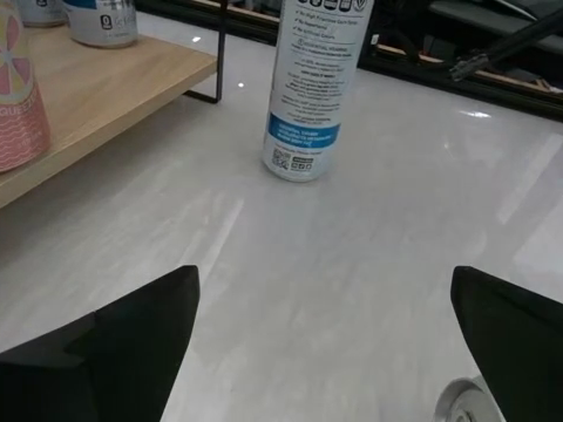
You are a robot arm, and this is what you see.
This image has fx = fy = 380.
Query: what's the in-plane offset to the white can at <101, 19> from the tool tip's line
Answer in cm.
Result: 16.4 cm left, then 10.1 cm up
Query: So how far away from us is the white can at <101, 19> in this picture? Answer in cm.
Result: about 30.8 cm
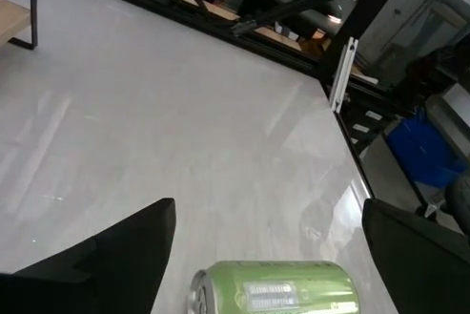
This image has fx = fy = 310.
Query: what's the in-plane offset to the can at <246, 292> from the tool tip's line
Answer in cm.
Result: 0.6 cm left, then 9.0 cm down
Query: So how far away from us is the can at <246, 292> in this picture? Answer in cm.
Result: about 19.2 cm
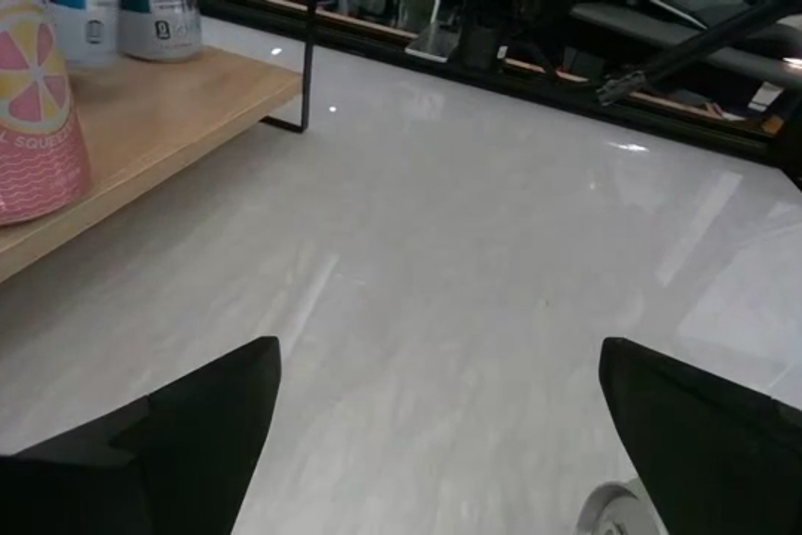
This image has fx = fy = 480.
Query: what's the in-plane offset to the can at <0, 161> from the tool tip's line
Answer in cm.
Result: 14.3 cm left, then 3.6 cm up
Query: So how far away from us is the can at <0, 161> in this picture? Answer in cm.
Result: about 16.1 cm
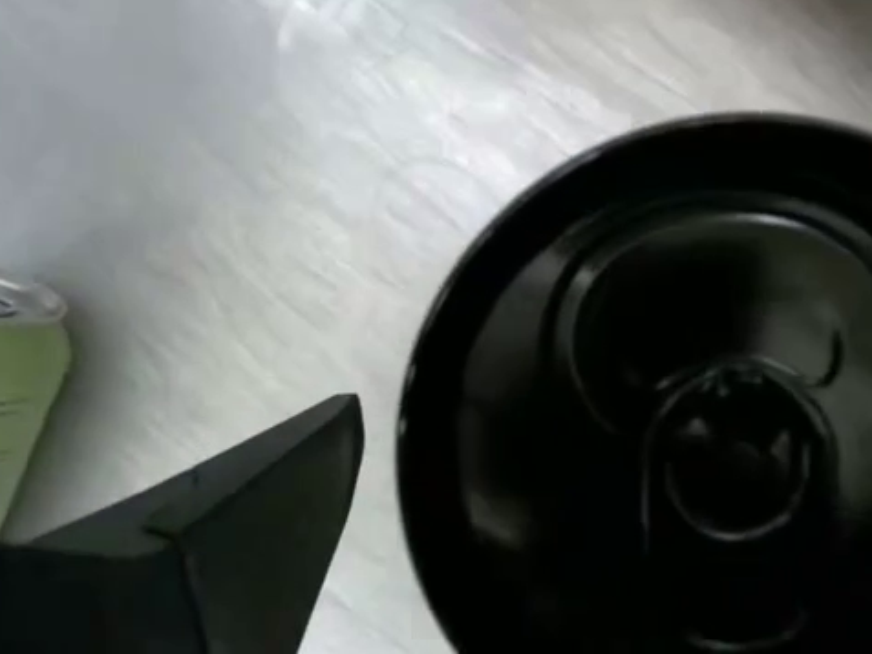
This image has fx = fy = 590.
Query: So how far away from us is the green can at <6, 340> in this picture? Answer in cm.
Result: about 16.8 cm
